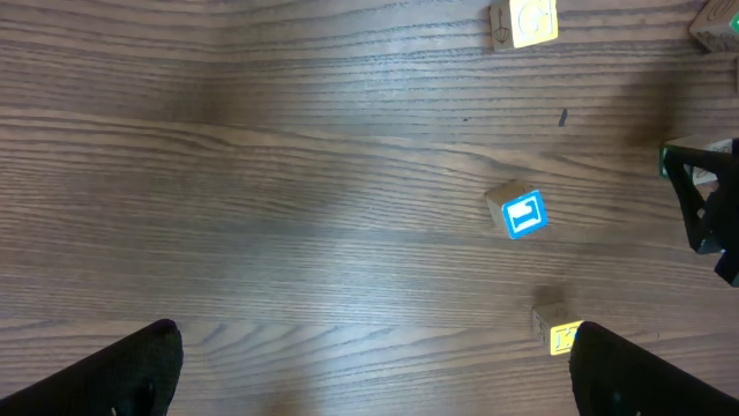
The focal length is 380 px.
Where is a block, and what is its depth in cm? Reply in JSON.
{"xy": [524, 23], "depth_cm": 23.3}
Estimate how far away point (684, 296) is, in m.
0.359
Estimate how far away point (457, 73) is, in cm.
26.8
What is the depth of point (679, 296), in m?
0.358
